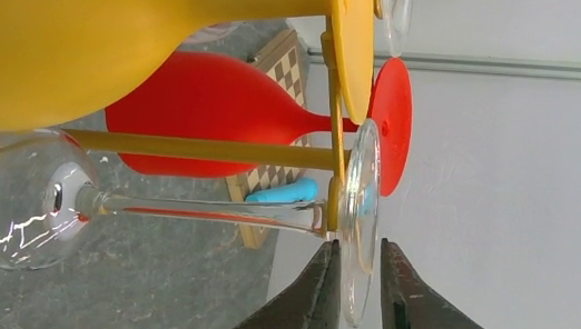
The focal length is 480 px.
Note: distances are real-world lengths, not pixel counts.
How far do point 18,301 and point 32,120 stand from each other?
36.6 cm

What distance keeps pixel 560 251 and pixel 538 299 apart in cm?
10.1

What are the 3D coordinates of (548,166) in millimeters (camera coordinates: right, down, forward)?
(503, 2, 879)

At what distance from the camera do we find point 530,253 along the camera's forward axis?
2.822ft

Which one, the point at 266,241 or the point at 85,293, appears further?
the point at 266,241

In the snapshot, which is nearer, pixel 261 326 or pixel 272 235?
pixel 261 326

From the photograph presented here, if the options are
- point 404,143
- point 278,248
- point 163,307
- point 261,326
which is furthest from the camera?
point 278,248

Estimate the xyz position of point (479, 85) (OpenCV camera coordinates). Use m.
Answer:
(0.389, -0.165, 0.956)

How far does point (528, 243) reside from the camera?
2.840ft

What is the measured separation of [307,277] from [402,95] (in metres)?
0.185

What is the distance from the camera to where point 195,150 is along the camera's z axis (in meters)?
0.243

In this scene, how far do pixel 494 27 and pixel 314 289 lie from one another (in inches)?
33.74

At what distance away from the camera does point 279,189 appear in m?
0.847

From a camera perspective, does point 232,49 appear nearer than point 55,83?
No

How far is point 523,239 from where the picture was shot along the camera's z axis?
87.0 centimetres

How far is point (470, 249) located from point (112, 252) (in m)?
0.644

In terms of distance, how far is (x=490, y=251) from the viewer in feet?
2.912

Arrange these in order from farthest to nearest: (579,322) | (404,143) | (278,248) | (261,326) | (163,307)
(278,248)
(579,322)
(163,307)
(404,143)
(261,326)

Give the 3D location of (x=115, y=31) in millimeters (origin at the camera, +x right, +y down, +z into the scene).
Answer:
(-50, -39, 152)

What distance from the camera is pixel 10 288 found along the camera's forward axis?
45.8 centimetres

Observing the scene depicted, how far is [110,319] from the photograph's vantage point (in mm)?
573

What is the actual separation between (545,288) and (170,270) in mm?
666

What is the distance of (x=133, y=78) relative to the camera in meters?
0.166
